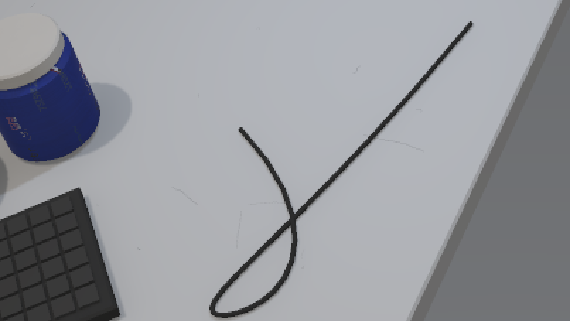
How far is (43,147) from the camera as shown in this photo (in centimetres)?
82.5

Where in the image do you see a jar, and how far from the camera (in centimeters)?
(33,86), 78.1 centimeters

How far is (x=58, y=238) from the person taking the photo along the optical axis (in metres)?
0.77

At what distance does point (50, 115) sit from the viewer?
2.636 feet

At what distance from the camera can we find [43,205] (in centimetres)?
79.2

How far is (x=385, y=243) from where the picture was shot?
72.4 cm

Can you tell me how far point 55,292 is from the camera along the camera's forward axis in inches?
28.63
